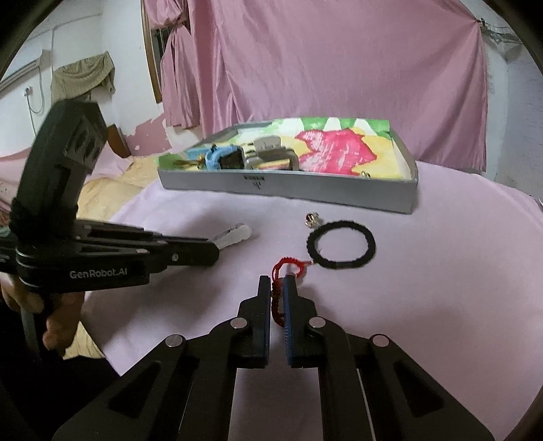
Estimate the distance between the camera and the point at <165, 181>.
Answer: Close to 285 mm.
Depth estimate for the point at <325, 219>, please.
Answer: Maybe 188 mm.
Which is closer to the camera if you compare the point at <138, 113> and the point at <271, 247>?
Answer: The point at <271, 247> is closest.
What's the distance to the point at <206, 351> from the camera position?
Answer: 60 mm, roughly.
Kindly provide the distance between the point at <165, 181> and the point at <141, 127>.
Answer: Around 2084 mm, point to point.
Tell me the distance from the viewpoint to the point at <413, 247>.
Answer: Looks like 145 mm.
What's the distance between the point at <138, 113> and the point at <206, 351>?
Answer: Roughly 2366 mm.
